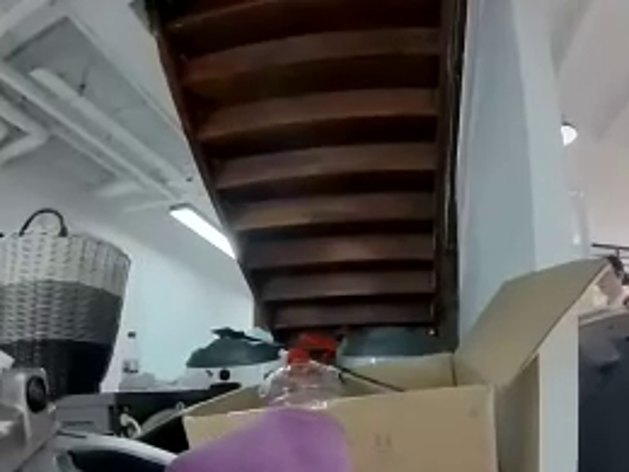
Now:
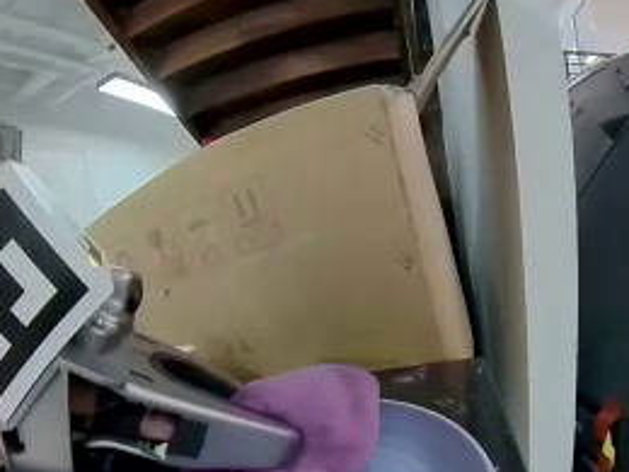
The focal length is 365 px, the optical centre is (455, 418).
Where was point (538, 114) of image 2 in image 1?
[557, 371]
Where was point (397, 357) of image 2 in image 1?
out of view
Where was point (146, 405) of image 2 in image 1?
moved
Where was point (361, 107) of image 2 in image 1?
[469, 398]
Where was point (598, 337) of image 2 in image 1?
out of view
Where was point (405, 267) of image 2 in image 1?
out of view
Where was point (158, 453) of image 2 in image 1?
moved
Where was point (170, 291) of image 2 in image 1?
out of view
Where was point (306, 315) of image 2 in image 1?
out of view
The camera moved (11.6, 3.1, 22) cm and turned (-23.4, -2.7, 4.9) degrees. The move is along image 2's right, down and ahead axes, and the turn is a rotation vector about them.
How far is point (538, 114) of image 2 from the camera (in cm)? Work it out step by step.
Match in image 1: (557, 371)
Lens distortion: too large to triangulate
Depth by eye ~ 45.7 cm
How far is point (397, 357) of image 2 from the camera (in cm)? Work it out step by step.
Match in image 1: out of view, so can't triangulate
Depth by eye ~ 42.1 cm
